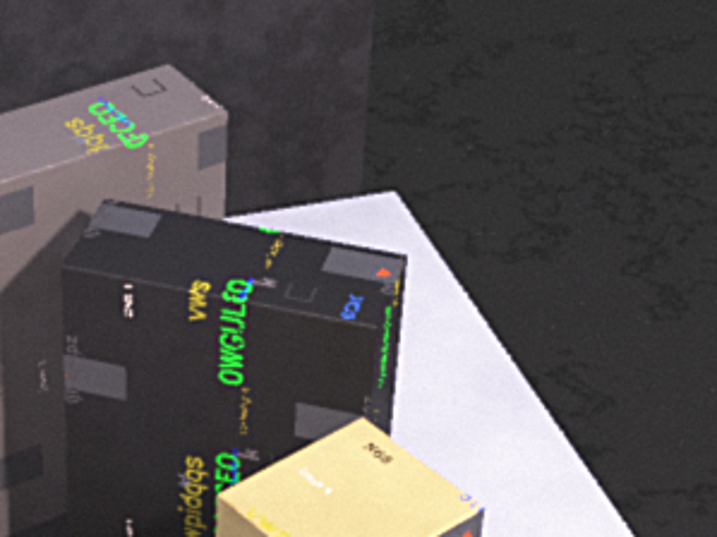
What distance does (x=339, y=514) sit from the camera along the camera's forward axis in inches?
31.89

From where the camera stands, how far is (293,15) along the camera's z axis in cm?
139.3

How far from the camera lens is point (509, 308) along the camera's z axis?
2681mm

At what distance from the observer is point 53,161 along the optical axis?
99.8cm

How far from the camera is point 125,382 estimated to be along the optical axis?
971mm

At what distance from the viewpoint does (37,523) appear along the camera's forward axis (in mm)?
1113
